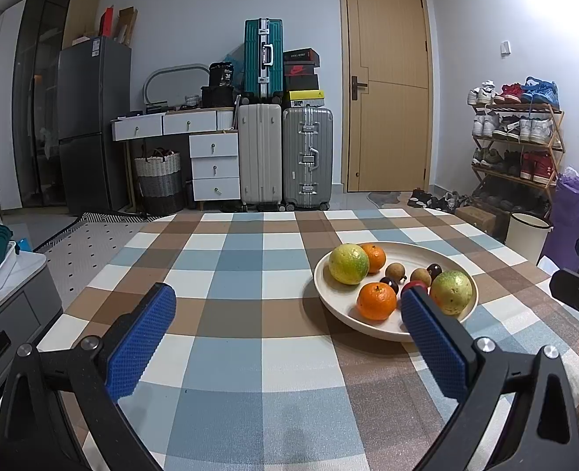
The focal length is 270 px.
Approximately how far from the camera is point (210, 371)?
0.24 meters

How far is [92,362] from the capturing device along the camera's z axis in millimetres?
56

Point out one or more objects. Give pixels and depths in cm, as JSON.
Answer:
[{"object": "checked table", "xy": [242, 265], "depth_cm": 44.8}]

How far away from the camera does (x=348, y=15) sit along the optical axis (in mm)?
2031

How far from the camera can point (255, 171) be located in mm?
1964

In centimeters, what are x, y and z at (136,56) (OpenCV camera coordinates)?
(-152.6, -170.8, 191.3)

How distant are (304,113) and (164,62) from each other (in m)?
1.50

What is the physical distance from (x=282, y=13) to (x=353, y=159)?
168.7cm

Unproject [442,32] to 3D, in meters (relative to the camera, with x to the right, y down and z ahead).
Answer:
(1.748, -2.201, 2.024)

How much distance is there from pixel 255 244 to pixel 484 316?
419mm

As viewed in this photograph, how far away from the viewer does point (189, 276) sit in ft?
1.31

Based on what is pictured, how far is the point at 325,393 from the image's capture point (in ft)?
0.72

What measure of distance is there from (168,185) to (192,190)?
0.21 m

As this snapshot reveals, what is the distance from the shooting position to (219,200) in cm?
219.4

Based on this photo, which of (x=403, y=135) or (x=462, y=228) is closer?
(x=462, y=228)

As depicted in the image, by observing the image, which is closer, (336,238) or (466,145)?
(336,238)

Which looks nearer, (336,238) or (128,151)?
(336,238)

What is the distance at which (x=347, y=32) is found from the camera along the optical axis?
211.8 cm
